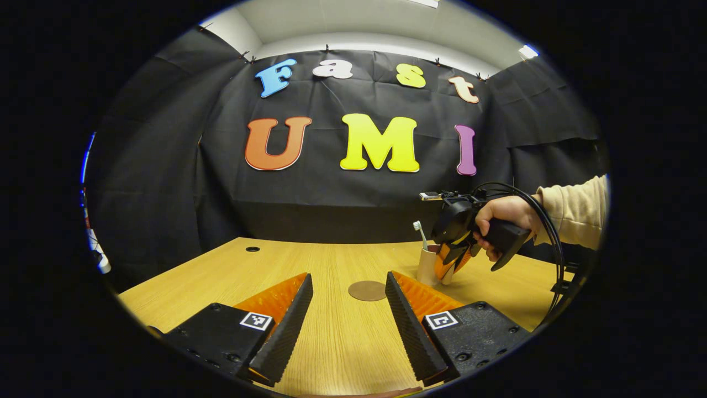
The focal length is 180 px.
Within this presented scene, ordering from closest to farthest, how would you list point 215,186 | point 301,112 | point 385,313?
point 385,313, point 215,186, point 301,112

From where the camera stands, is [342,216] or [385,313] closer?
[385,313]

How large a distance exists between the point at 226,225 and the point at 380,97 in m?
1.006

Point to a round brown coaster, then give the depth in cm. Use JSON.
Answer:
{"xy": [367, 290], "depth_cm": 34.2}

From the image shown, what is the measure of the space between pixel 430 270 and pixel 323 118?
2.533 ft

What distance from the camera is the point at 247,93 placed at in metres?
0.631

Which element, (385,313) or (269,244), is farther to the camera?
(269,244)

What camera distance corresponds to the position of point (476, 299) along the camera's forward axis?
0.250m

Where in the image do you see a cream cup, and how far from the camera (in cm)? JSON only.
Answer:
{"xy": [426, 266], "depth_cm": 35.4}

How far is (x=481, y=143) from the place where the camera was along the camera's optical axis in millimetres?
753

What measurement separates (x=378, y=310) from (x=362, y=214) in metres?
0.488

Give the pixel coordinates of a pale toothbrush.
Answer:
(417, 225)

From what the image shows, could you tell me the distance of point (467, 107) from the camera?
29.81 inches

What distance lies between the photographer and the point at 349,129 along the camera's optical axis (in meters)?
0.721

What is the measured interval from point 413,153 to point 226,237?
0.946 meters

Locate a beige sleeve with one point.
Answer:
(576, 210)

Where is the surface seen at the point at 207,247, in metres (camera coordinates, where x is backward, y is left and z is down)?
(-0.571, 0.641, 0.231)

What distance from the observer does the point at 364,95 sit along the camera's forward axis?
0.735 metres

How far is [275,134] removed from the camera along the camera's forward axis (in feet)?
2.204

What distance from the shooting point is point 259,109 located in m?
0.660

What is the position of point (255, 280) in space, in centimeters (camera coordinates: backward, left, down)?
(-32.8, 22.0, 20.5)
